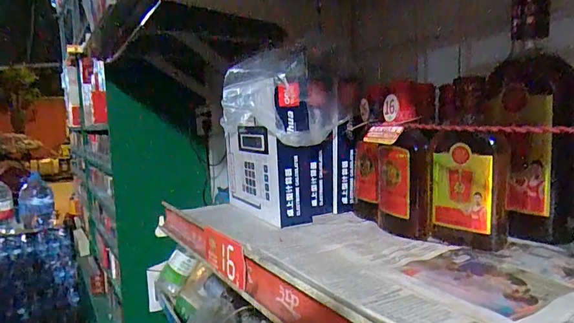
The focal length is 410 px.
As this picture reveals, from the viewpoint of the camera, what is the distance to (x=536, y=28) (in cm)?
40.6

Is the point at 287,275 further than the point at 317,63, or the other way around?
the point at 317,63

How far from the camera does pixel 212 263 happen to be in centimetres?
38.7

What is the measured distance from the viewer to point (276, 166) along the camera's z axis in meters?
0.47

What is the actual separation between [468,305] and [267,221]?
0.895 ft

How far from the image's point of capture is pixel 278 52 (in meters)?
0.48

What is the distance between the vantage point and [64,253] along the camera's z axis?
2.52 m

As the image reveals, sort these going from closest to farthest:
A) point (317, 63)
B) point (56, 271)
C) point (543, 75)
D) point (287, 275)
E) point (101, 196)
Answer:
point (287, 275) → point (543, 75) → point (317, 63) → point (101, 196) → point (56, 271)

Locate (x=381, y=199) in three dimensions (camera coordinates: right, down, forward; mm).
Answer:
(105, 43, 451)

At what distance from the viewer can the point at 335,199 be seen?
52.4cm

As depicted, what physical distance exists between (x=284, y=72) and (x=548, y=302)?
334 millimetres

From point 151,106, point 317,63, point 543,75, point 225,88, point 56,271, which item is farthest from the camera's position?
point 56,271

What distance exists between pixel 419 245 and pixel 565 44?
0.811 feet

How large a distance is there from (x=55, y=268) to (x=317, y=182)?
2518mm

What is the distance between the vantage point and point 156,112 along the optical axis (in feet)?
3.94

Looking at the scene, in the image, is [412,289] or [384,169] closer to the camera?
[412,289]

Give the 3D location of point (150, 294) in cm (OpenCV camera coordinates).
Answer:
(-36.3, 35.7, 108.7)

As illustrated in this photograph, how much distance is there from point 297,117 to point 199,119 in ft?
2.51

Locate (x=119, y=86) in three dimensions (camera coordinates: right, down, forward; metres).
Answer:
(-0.494, -0.223, 1.202)

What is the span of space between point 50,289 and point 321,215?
8.463ft

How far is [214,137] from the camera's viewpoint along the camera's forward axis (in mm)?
1218

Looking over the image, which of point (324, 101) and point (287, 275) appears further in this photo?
point (324, 101)

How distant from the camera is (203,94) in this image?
3.495ft
